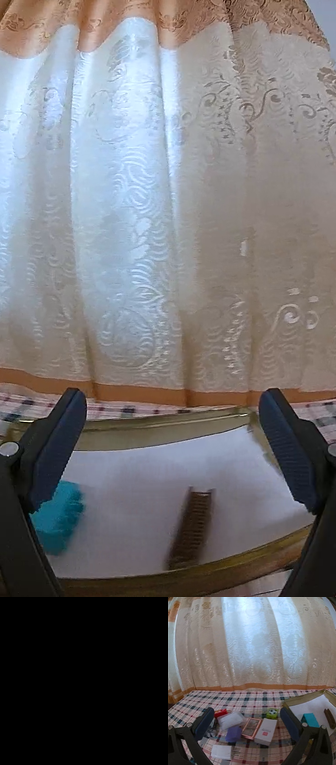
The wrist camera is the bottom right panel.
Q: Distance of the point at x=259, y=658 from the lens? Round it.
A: About 39 centimetres from the camera.
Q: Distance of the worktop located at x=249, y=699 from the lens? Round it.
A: About 36 centimetres from the camera.
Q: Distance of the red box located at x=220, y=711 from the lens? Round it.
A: About 23 centimetres from the camera.
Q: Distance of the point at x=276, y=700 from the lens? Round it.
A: About 34 centimetres from the camera.
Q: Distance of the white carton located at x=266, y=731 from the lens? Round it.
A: About 17 centimetres from the camera.
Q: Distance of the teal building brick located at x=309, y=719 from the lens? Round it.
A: About 16 centimetres from the camera.
